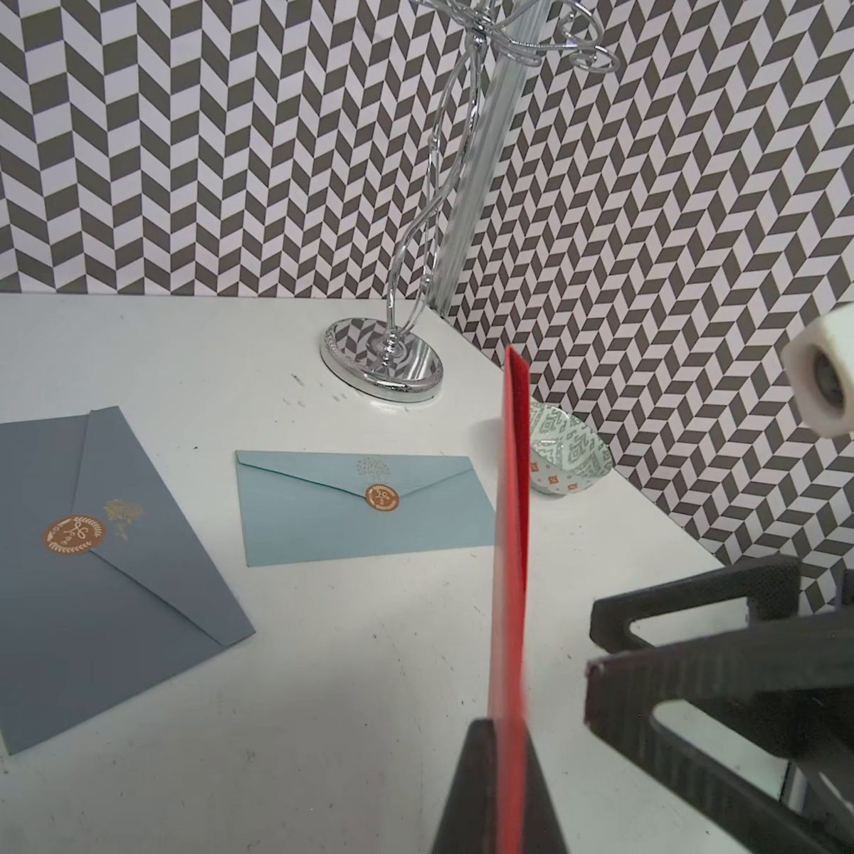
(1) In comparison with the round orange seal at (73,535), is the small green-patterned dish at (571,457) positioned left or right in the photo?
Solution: Right
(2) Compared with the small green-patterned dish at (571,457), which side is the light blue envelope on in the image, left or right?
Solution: Left
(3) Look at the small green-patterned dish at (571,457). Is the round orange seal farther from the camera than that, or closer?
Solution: Closer
